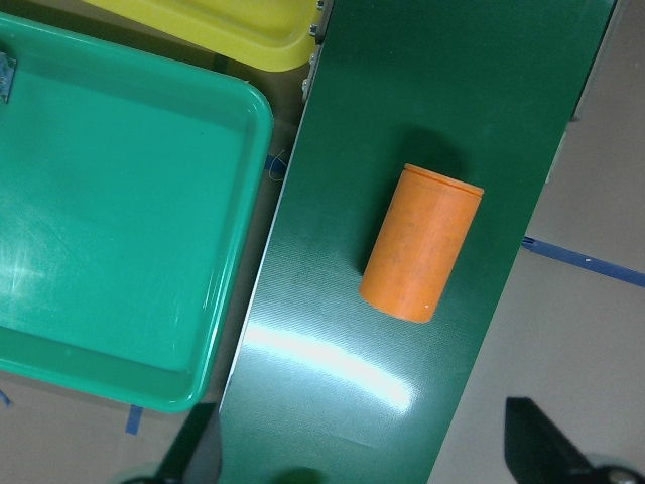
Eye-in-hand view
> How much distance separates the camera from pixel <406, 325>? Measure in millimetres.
Roughly 296mm.
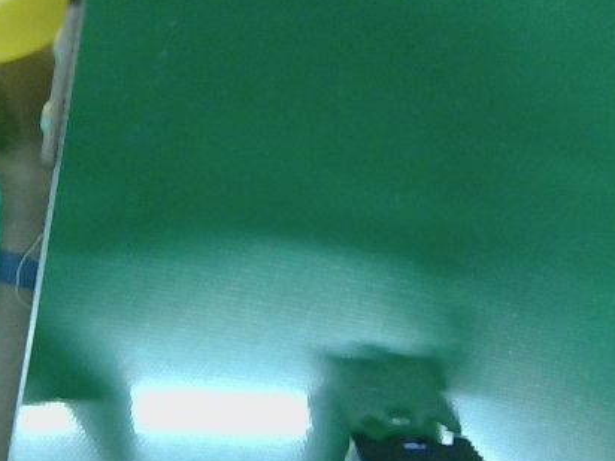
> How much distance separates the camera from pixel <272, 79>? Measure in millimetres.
Roughly 141mm.
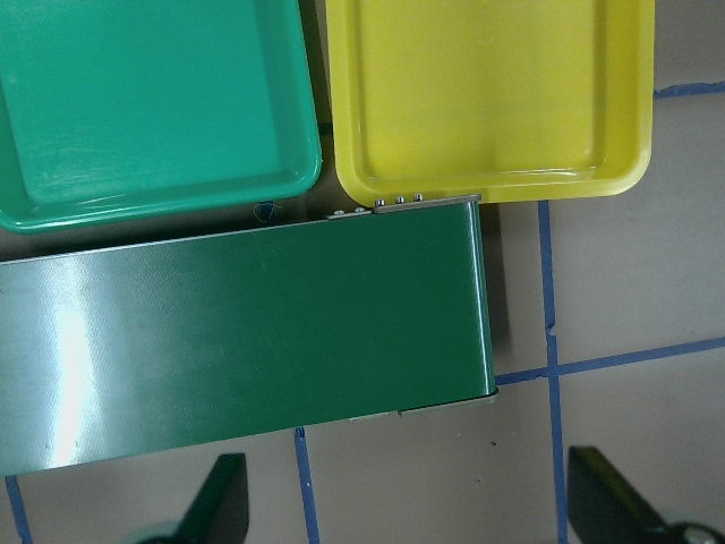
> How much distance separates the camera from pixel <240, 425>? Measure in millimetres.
Roughly 383mm.
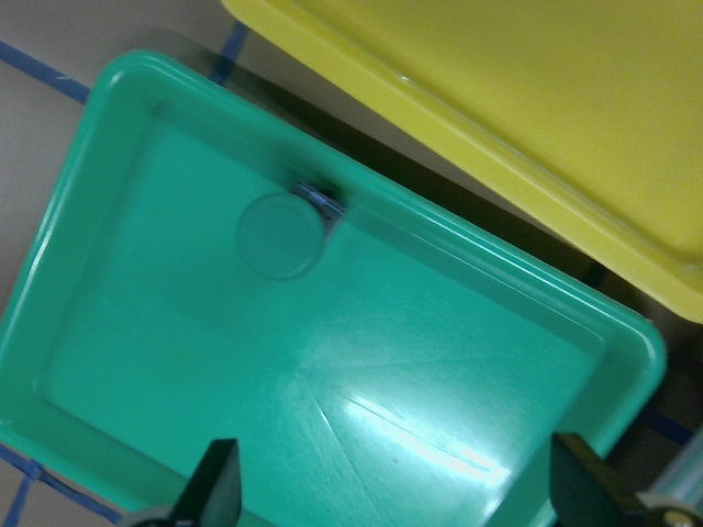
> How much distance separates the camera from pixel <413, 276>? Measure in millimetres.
Roughly 300mm.
